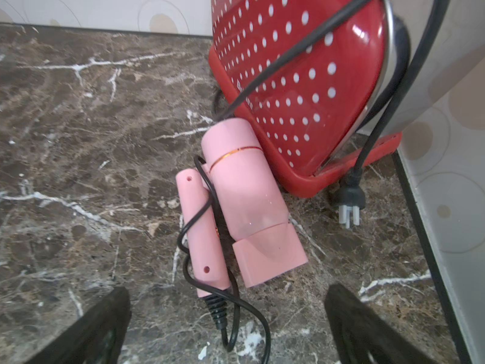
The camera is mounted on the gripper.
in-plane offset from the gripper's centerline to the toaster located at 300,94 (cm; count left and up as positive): [-6.0, 7.2]
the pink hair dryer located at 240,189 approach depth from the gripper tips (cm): 11.8
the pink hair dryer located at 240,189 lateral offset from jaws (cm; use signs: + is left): -1.1
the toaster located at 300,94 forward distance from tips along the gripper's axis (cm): 12.2
